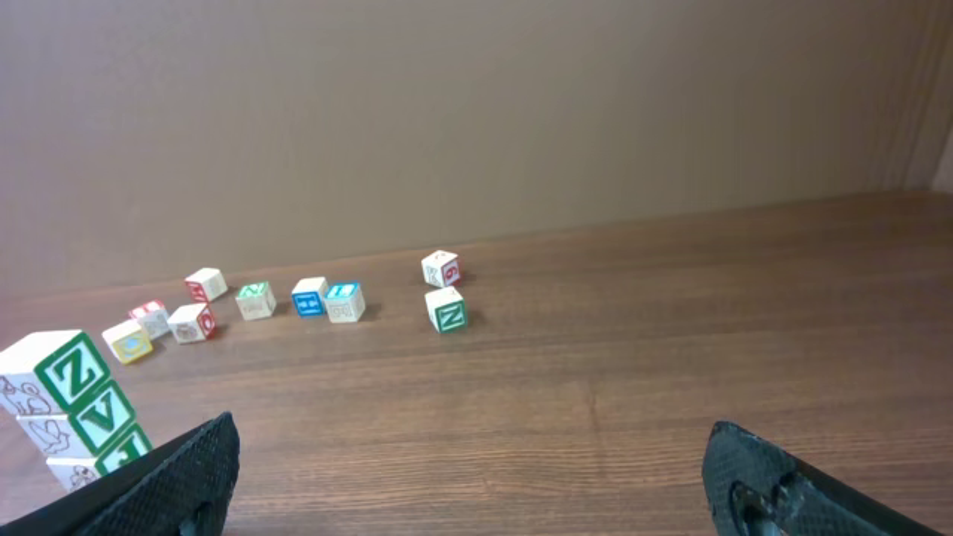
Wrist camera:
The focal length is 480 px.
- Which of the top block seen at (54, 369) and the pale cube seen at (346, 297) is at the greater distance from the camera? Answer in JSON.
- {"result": "pale cube"}
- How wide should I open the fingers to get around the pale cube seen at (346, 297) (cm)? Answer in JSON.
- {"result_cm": 3.9}
